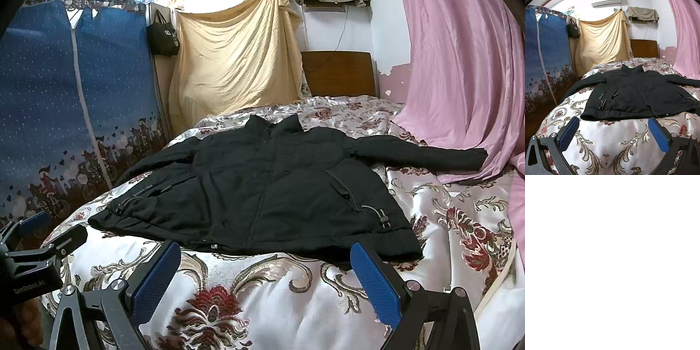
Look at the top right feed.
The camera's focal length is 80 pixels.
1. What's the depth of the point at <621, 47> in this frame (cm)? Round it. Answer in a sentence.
The point at <621, 47> sits 159 cm from the camera.
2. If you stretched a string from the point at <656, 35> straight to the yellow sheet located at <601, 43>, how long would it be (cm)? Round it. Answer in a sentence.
The segment joining the point at <656, 35> and the yellow sheet located at <601, 43> has a length of 144 cm.
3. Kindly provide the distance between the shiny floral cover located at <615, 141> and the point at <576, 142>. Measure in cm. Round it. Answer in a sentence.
Taking depth into account, the shiny floral cover located at <615, 141> and the point at <576, 142> are 8 cm apart.
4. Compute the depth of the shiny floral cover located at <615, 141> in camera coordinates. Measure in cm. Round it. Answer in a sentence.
The estimated depth of the shiny floral cover located at <615, 141> from the camera is 14 cm.
